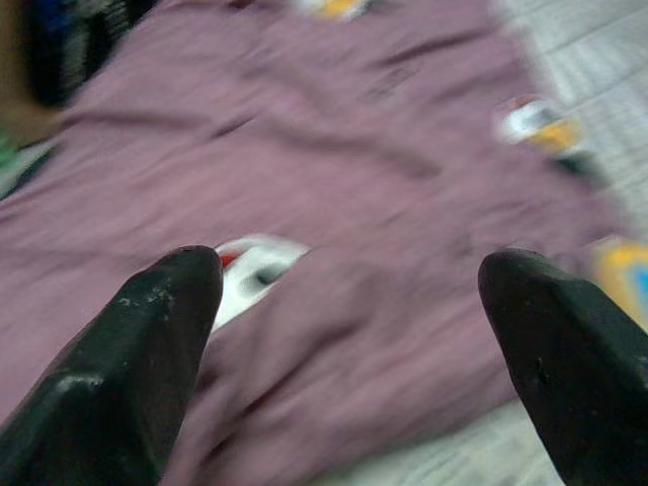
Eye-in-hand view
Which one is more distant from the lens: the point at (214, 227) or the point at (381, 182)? point at (381, 182)
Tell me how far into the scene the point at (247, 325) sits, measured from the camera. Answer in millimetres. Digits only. 178
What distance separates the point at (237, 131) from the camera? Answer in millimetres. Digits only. 354
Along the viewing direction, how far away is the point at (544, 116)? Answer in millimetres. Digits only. 410
